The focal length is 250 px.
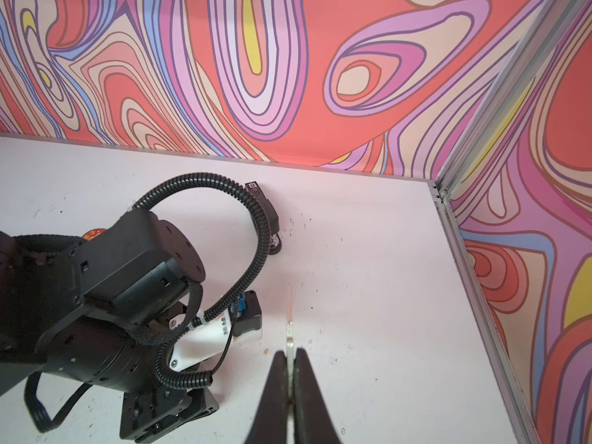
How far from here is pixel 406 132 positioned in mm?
551

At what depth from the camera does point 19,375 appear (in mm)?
132

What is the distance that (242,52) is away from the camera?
473 millimetres

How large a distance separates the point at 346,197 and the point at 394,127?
0.574 feet

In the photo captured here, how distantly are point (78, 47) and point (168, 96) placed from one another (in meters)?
0.181

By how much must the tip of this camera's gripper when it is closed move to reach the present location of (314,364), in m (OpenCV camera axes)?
(0.030, 0.134, 0.251)

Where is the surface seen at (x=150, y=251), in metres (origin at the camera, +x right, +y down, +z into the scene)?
(-0.094, 0.017, 0.156)

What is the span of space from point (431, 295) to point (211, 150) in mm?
565

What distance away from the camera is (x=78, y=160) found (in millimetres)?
570

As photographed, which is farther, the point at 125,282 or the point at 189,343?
the point at 189,343

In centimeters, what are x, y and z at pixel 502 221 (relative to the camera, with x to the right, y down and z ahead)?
(36.3, -0.1, 45.2)

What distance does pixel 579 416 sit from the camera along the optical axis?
1.010ft

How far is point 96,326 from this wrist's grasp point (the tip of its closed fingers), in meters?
0.168

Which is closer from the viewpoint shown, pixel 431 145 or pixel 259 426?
pixel 259 426

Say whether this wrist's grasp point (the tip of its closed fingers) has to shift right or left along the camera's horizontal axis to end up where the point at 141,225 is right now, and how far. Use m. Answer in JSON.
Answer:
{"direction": "left", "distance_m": 0.100}

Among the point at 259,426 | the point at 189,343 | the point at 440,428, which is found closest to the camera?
the point at 259,426

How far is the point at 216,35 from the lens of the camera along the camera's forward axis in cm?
45.7

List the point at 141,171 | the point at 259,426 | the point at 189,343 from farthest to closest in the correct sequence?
the point at 141,171 > the point at 189,343 > the point at 259,426

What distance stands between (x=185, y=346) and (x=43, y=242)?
0.140 metres

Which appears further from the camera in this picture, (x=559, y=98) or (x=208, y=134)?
(x=208, y=134)

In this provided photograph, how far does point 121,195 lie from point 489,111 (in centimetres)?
74.5

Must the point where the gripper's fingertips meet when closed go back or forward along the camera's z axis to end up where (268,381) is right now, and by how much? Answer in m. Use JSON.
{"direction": "back", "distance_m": 0.017}

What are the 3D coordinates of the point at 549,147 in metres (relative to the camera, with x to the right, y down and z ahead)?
(0.372, -0.102, 0.379)

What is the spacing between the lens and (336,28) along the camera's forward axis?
0.433 m

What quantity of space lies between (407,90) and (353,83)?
0.105m

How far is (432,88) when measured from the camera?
1.591ft

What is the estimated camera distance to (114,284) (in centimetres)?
15.6
